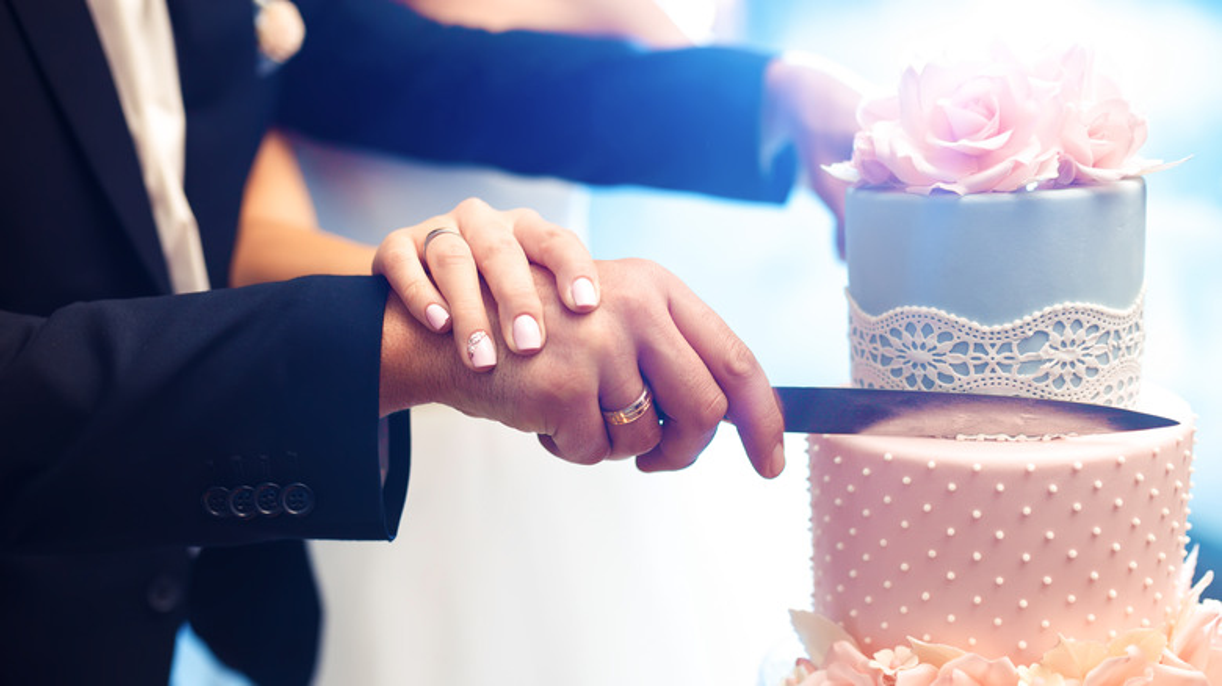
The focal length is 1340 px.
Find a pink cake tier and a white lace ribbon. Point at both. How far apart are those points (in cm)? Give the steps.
Pink cake tier: pixel (998, 537), depth ≈ 56.5 cm
White lace ribbon: pixel (1005, 353), depth ≈ 58.6 cm
Difference in the image plane ≈ 7.8 cm
Depth difference = 58.6 - 56.5 = 2.1 cm
Distance = √(difference in the image plane² + depth difference²) = √(7.8² + 2.1²) = 8.1 cm
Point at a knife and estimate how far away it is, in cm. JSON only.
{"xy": [950, 415], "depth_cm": 57.9}
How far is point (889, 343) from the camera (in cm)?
61.2
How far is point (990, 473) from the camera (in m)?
0.56
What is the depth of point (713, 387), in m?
0.56
